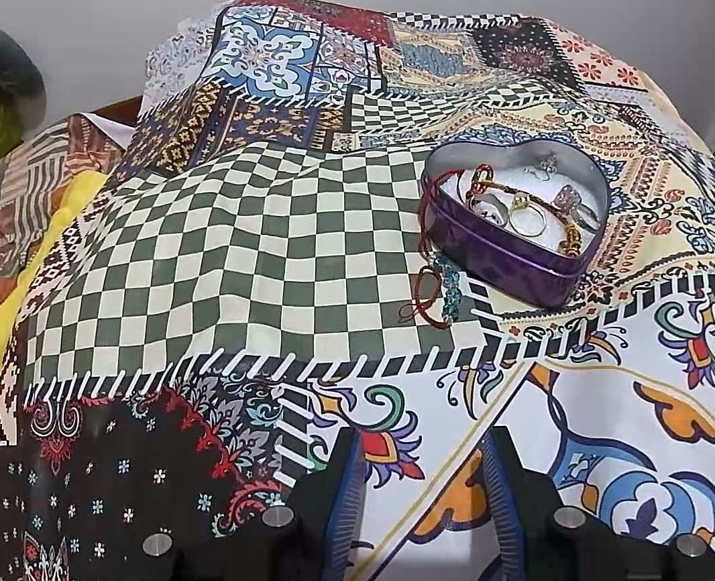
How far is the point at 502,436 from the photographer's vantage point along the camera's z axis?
104 millimetres

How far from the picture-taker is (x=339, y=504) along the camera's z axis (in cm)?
8.2

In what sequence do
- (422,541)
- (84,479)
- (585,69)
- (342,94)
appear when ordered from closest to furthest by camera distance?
(422,541) < (84,479) < (342,94) < (585,69)

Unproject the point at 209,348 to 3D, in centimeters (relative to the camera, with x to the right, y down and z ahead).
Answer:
(-6.3, 2.3, 16.4)

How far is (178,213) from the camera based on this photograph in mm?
209

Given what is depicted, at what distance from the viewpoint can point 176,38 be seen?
1.350 ft

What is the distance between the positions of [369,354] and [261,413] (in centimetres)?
5.2

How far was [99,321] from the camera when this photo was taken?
180 millimetres

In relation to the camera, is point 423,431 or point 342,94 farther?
point 342,94

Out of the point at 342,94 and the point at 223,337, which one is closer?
the point at 223,337

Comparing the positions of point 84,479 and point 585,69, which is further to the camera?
point 585,69

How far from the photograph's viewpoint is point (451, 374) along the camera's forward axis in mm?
159

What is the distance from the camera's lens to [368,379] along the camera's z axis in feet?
0.528

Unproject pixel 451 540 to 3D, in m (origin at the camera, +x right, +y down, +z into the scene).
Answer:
(0.027, 0.078, 0.109)

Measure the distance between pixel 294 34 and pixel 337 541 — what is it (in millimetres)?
506

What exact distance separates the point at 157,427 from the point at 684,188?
31.0 centimetres

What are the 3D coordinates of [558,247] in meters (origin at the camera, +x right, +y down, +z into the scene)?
(0.092, -0.022, 0.174)

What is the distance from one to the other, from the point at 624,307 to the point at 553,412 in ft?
0.194

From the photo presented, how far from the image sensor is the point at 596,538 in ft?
0.187

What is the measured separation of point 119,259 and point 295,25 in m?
0.387

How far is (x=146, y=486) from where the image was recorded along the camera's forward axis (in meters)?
0.131

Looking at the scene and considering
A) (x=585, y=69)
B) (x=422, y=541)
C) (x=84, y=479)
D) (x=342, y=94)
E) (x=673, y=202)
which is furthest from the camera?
(x=585, y=69)

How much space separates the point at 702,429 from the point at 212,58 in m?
0.483
